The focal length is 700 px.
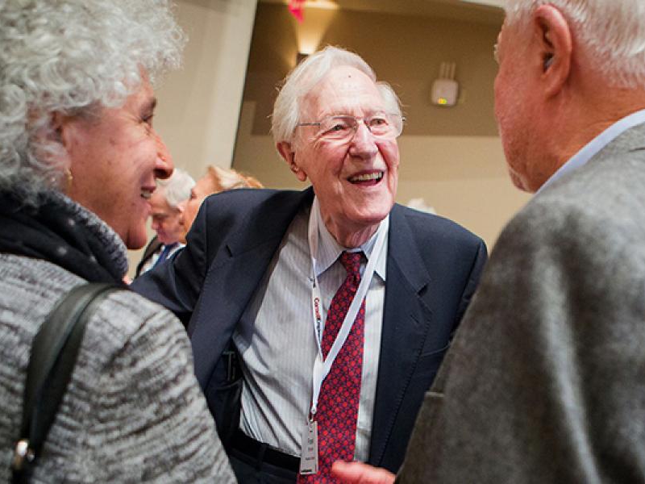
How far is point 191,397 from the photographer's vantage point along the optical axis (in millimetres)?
1047

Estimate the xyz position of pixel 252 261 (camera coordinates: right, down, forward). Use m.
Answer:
(-0.22, 0.06, 2.23)

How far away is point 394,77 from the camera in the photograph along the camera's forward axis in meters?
7.10

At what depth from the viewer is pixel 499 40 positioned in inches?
49.2

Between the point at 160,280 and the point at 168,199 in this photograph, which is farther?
the point at 168,199

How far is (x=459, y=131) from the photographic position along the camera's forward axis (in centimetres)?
698

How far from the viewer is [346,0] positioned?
6.85m

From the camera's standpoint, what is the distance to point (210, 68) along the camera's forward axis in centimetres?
580

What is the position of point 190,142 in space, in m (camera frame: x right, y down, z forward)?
(-1.08, -0.82, 5.80)

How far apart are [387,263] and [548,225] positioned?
137 cm

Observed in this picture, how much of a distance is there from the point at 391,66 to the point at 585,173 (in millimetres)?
6454

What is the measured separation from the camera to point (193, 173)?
576 centimetres

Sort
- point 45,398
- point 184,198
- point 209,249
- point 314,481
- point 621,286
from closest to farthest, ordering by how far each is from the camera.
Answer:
point 621,286
point 45,398
point 314,481
point 209,249
point 184,198

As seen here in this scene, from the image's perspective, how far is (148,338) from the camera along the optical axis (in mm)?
1007

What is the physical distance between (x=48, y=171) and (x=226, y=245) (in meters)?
1.19

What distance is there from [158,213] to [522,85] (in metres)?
4.06

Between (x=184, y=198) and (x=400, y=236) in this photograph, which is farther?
(x=184, y=198)

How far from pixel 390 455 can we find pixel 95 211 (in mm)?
1134

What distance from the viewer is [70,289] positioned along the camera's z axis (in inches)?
40.0

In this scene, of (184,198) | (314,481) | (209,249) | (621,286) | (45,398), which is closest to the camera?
(621,286)

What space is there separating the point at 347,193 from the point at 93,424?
139cm

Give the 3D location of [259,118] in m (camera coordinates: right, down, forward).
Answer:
(-0.66, -1.30, 7.39)

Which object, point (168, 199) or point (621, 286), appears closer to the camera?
point (621, 286)
